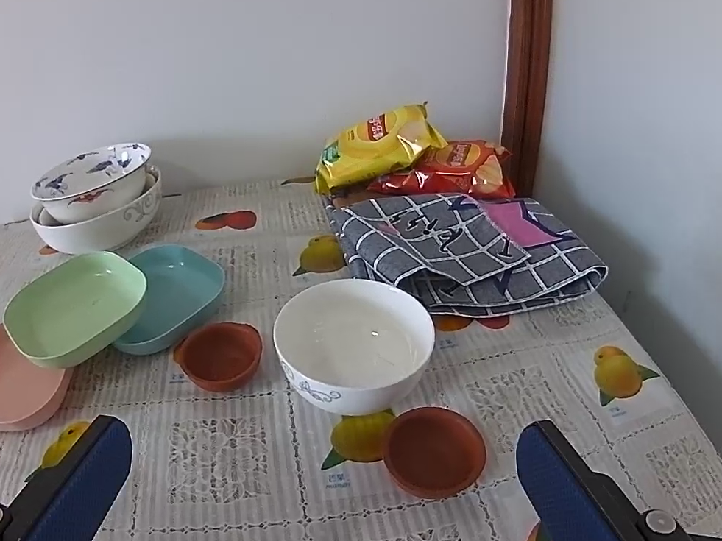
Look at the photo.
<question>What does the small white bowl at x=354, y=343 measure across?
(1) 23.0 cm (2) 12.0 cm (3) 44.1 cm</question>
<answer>(2) 12.0 cm</answer>
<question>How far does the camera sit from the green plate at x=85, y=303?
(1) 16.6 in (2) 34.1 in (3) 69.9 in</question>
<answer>(1) 16.6 in</answer>
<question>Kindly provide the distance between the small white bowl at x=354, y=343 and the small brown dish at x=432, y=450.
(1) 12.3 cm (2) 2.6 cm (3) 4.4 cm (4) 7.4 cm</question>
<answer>(1) 12.3 cm</answer>
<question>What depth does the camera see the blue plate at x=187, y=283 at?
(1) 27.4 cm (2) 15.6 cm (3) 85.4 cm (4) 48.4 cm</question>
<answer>(4) 48.4 cm</answer>
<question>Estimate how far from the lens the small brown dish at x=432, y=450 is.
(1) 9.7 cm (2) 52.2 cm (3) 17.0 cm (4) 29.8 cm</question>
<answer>(4) 29.8 cm</answer>
